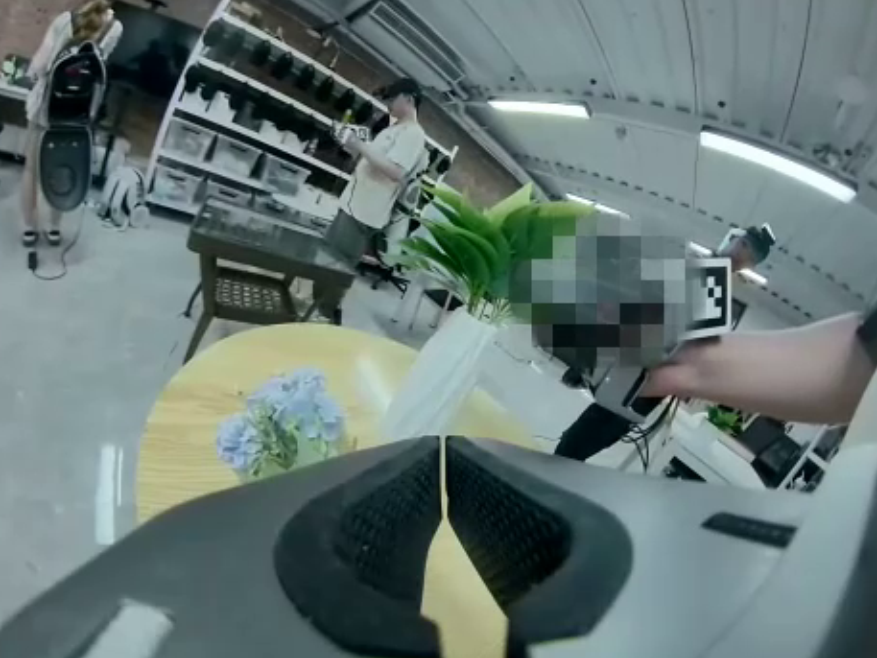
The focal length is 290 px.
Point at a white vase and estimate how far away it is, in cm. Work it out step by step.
Location: (436, 375)
Endpoints: (412, 366), (465, 398)
Span in the image = √((465 − 412)² + (398 − 366)²) = 62 px
Physical span ≈ 6.3 cm
Depth = focal length × physical span ÷ span in the image = 290 × 6.3 ÷ 62 = 29.5 cm
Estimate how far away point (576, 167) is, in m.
4.197
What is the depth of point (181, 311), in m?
1.307
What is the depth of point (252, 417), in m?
0.197
